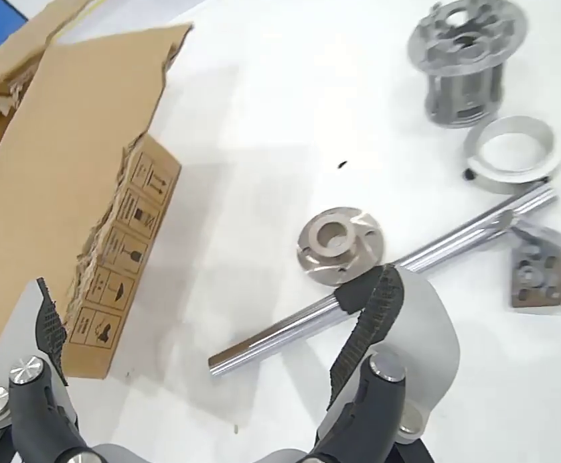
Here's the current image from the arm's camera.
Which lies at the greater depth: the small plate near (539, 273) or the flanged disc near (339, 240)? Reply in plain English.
Between the flanged disc near (339, 240) and the small plate near (539, 273), the one that lies farther from the camera is the flanged disc.
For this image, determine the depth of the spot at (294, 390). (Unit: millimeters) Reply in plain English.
From where the picture was taken, the spot at (294, 390) is about 209 mm away.
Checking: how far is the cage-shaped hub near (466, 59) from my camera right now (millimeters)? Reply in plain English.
From where the picture was taken, the cage-shaped hub near (466, 59) is about 194 mm away.
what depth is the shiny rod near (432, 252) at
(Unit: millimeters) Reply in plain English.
The picture puts the shiny rod near (432, 252) at a depth of 206 mm.
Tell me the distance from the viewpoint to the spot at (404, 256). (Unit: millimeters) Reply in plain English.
Along the camera's viewing axis, the spot at (404, 256) is 217 mm out.
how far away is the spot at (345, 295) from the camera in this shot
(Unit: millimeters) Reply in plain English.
Looking through the camera, the spot at (345, 295) is about 209 mm away.
